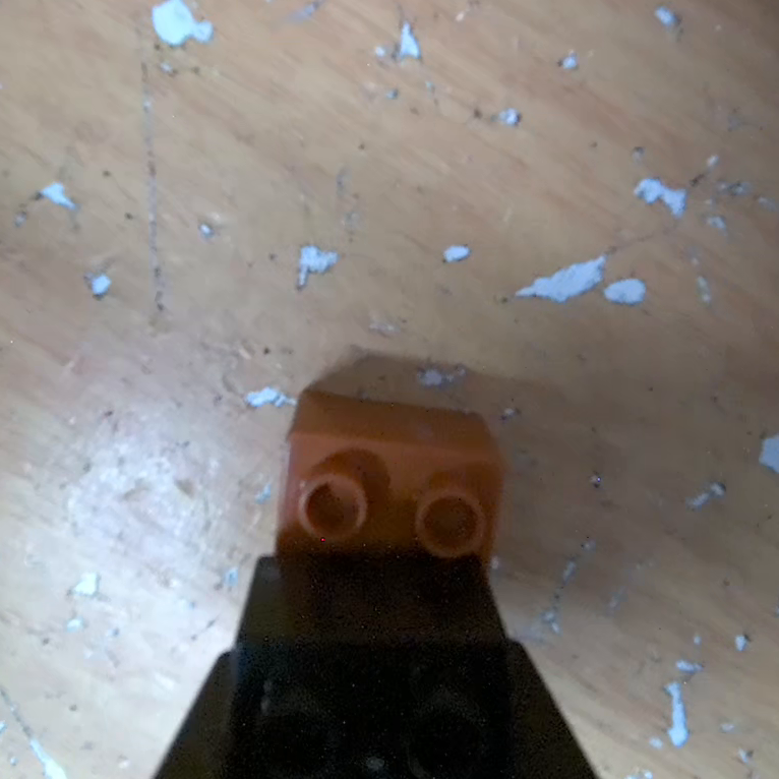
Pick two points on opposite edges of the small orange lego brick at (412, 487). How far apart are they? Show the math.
True size ≈ 2.9 cm
Edges: (288, 470), (500, 500)
Apparent size = √((500 - 288)² + (500 - 470)²) = 214 px
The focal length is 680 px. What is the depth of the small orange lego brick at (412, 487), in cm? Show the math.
Depth = focal length × true size / apparent size = 680 × 2.9 / 214 = 9.2 cm
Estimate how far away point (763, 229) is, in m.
0.111
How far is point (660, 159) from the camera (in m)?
0.110
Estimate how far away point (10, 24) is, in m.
0.108
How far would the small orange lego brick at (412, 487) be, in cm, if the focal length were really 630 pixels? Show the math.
Depth = focal length × true size / apparent size = 630 × 2.9 / 214 = 8.5 cm
